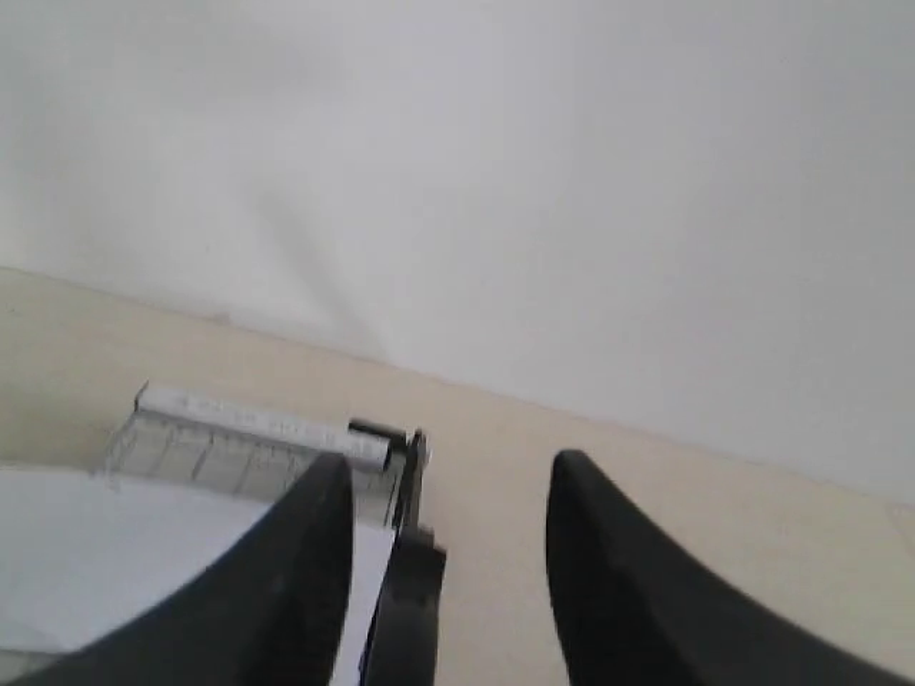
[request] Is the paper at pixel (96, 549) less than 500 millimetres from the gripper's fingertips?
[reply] Yes
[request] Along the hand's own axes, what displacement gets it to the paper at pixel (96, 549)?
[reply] Left by 184 millimetres, down by 173 millimetres and forward by 205 millimetres
